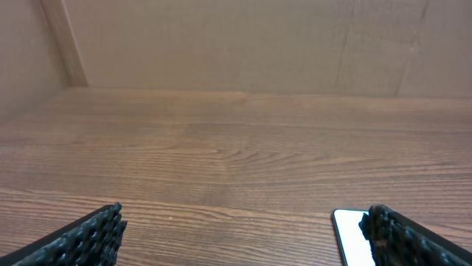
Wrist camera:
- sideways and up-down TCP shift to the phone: Right 127 mm, then down 149 mm
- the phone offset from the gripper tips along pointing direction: 109 mm
